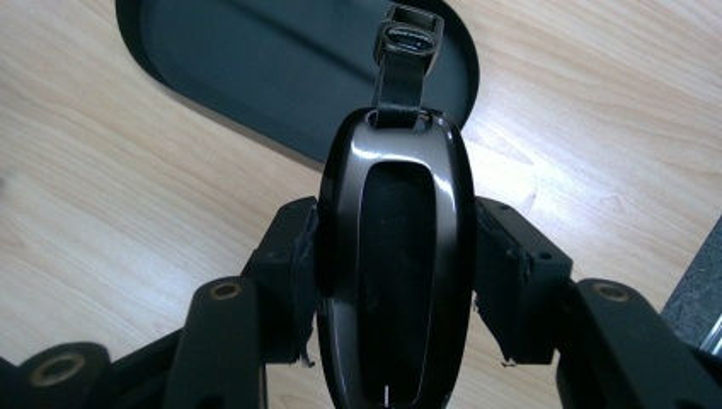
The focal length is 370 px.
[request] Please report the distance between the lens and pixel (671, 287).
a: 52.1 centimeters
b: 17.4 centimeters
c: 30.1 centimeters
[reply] c
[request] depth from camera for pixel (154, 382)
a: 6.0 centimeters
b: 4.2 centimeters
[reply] a
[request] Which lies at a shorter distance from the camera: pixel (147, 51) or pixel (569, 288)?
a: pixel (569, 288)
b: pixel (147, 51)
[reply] a
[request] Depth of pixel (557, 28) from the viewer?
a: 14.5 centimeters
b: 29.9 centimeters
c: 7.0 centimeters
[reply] b
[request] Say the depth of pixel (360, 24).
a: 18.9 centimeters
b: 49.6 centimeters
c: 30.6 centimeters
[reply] c
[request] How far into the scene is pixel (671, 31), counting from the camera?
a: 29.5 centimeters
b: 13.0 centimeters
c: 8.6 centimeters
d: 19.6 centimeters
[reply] a
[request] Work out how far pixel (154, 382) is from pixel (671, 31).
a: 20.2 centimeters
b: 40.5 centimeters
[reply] b
